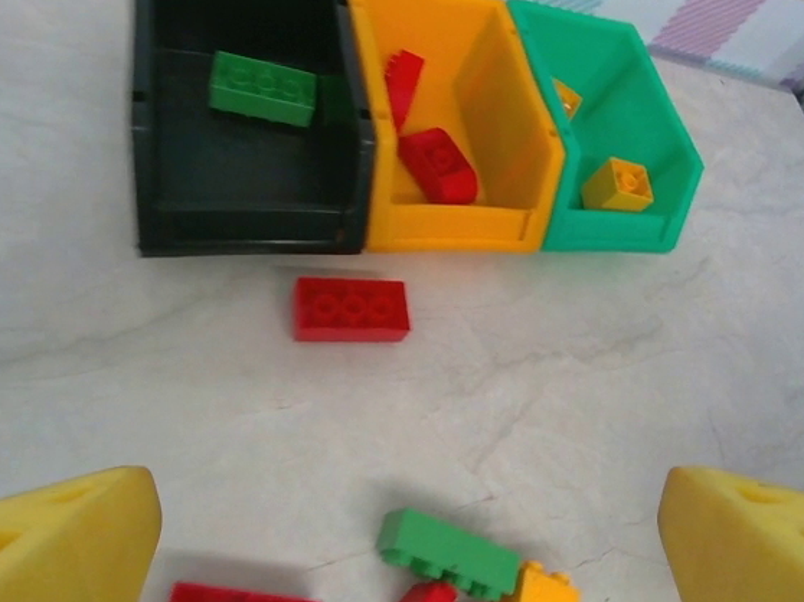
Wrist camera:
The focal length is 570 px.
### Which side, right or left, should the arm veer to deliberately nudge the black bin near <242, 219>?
Left.

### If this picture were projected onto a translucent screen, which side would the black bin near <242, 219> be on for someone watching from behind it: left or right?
Right.

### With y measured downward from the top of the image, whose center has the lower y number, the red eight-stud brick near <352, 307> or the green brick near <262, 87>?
The green brick.

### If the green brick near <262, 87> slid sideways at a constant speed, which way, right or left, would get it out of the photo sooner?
Left.

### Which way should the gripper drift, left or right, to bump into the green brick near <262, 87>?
Left.

